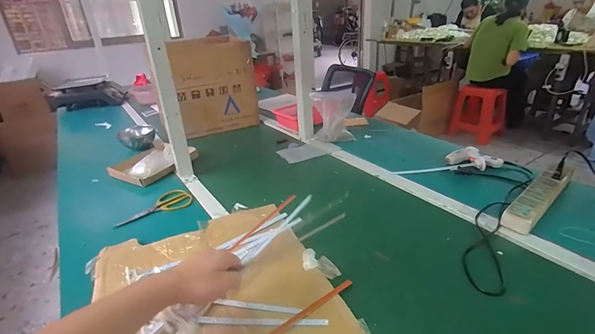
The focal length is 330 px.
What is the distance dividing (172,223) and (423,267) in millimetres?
577

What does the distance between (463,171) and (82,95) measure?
200.0 centimetres

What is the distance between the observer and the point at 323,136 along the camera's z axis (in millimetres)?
1135

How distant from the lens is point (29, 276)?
1817 millimetres

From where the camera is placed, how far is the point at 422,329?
1.839 ft

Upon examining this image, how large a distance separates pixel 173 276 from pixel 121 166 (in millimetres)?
756

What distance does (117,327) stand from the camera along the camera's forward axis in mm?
330

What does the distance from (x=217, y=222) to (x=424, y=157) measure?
64.4 centimetres

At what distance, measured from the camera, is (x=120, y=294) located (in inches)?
13.35

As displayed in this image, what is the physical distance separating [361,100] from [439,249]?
117.9 centimetres

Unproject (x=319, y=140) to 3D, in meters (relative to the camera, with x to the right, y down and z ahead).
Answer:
(0.076, -0.091, 1.143)

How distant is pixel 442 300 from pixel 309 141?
2.384ft

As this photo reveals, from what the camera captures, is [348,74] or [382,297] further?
[348,74]

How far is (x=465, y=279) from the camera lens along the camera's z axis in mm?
575

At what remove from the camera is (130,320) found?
340 mm

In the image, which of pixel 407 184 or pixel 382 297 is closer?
pixel 382 297

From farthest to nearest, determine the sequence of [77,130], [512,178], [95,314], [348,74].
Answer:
[348,74] → [77,130] → [512,178] → [95,314]

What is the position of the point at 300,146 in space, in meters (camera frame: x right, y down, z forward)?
(0.009, -0.073, 1.149)

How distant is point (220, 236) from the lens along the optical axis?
0.684 metres

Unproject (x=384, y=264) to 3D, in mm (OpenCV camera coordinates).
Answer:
(169, 188, 634)

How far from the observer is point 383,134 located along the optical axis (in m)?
1.205

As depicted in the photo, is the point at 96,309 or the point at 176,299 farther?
the point at 176,299

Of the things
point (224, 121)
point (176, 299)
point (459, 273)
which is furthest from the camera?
point (224, 121)
